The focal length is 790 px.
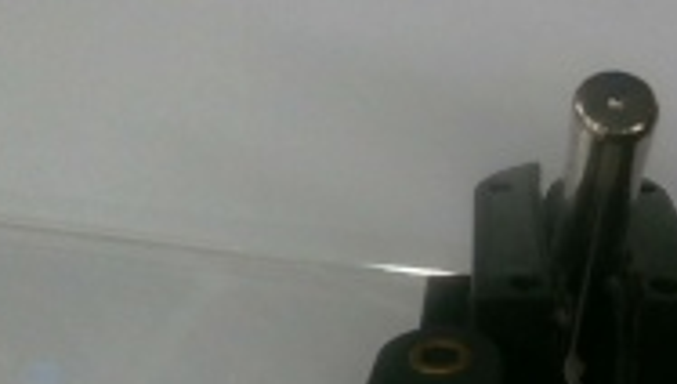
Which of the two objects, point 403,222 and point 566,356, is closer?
point 566,356

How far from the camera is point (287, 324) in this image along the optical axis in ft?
0.42

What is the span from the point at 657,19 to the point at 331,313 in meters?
0.08

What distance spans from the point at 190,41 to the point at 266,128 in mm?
28

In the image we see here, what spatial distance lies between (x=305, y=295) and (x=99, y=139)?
5.3 centimetres

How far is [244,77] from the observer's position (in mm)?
156

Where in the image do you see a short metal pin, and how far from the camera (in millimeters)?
(606, 146), 71 millimeters

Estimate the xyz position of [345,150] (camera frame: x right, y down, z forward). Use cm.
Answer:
(0.2, -0.7, 14.2)

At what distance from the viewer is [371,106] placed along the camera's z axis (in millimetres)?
146

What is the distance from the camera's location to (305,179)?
14.1 cm

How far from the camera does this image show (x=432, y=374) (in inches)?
2.74

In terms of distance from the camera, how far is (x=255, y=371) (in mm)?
124

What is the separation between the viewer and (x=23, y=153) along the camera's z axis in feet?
0.52

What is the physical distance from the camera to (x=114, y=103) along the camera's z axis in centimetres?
15.9

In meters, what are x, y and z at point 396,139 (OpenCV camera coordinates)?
(0.011, -0.009, 0.141)

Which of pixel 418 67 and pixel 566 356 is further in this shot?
pixel 418 67

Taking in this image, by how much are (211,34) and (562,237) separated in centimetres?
10.1

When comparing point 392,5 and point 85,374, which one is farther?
point 392,5
